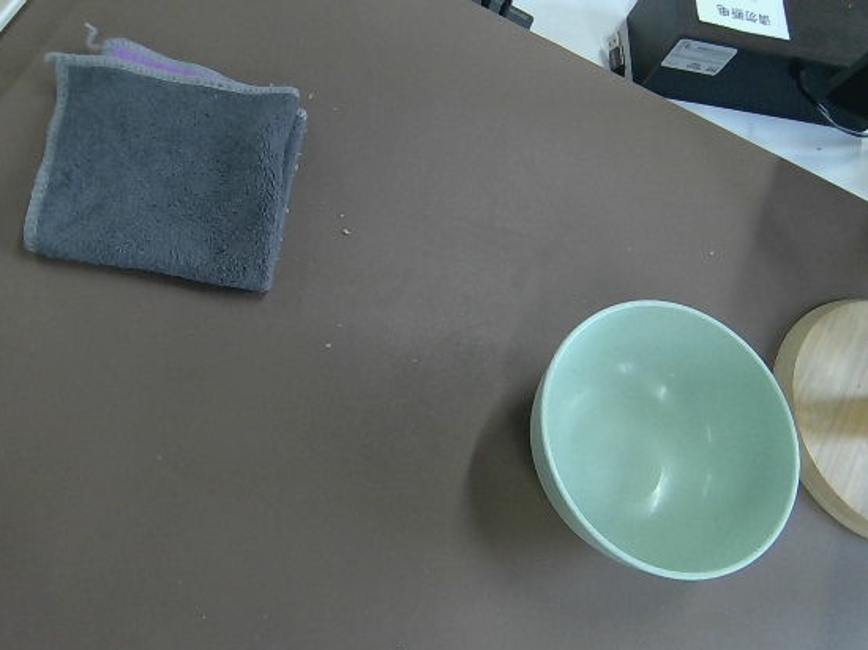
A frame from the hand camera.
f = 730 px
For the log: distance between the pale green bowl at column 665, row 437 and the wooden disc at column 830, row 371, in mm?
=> 125 mm.
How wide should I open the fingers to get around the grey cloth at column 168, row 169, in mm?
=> 125 mm.
